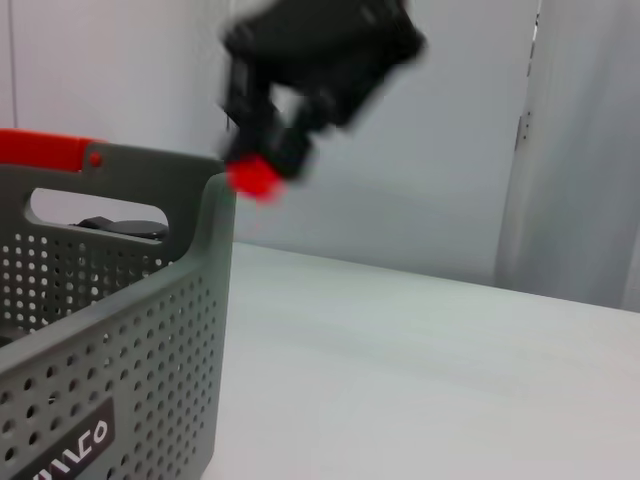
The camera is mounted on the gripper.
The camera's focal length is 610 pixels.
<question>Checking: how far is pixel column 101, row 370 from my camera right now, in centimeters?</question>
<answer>23.9 cm from the camera.</answer>
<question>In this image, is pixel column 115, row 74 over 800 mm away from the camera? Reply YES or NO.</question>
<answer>NO</answer>
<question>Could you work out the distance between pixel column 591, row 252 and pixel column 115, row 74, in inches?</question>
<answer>roughly 25.1 in</answer>
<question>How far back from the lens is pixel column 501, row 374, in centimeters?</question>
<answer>It's about 55.1 cm away.</answer>
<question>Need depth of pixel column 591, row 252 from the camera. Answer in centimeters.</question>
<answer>It's 82.9 cm away.</answer>
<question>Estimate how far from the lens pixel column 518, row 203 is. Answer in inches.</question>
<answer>32.2 in.</answer>
